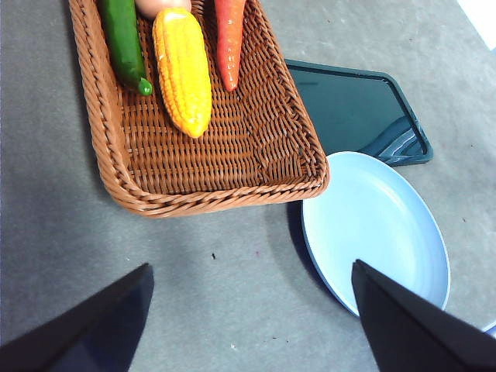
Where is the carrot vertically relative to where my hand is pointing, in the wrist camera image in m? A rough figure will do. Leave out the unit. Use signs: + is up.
+0.08
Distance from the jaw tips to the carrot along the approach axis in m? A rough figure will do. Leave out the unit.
0.30
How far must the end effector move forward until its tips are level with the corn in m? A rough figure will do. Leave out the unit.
0.22
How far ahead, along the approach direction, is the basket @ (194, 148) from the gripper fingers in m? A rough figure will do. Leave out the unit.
0.22
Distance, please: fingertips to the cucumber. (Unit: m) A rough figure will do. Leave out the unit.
0.27
